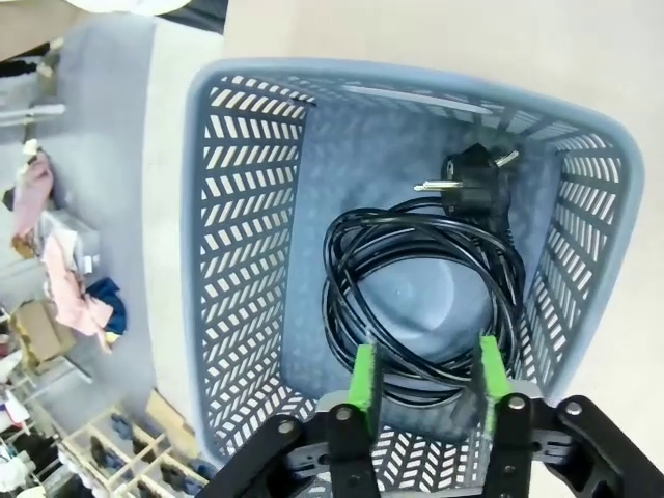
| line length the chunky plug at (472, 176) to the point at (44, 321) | 303.3 centimetres |
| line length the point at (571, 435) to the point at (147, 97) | 186.3 centimetres |
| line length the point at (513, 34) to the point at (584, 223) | 14.7 centimetres |
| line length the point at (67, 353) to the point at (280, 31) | 340.3 centimetres |
